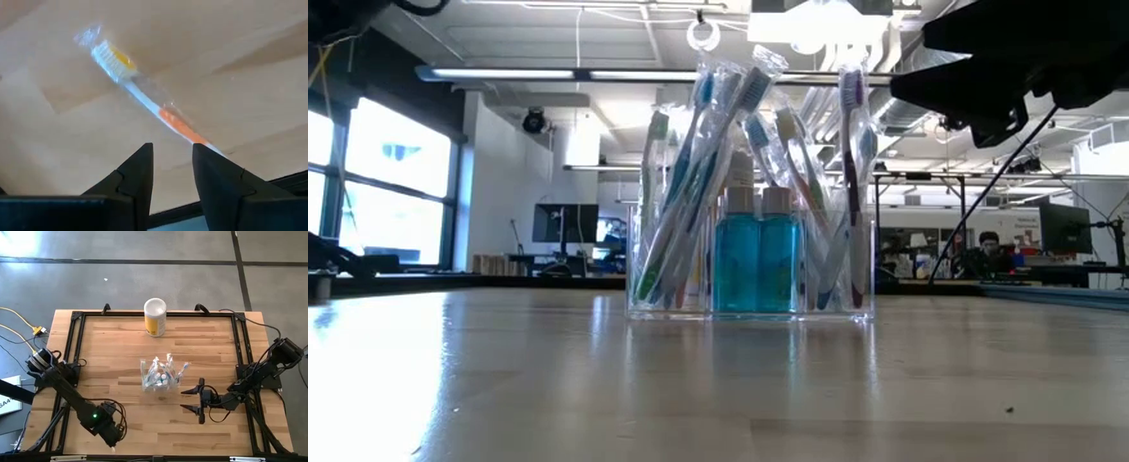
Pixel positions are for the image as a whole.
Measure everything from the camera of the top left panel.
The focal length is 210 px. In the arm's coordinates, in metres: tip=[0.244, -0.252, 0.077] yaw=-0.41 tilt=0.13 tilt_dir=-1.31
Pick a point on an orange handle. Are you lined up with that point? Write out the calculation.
Orange handle: pixel (181, 125)
Going straight down, the gripper lands at: (157, 102)
Gap right in the image ≈ 0.021 m
Gap up in the image ≈ -0.021 m
Image right, in the arm's axes = (cos(yaw), sin(yaw)) = (cos(-0.41), sin(-0.41)) = (0.917, -0.399)
Image up, in the arm's axes = (-sin(yaw), cos(yaw)) = (0.399, 0.917)
Move = gap right × image right + gap up × image up = 0.021 × (0.917, -0.399) + (-0.021) × (0.399, 0.917) = (0.011, -0.028) m
New position = tip + move = (0.244, -0.252) + (0.011, -0.028) = (0.255, -0.280) m
Length of the move = √(0.011² + (-0.028)²) = 0.030 m
Lined up (within 0.02 m)? 0.030 ≥ 0.02, so no
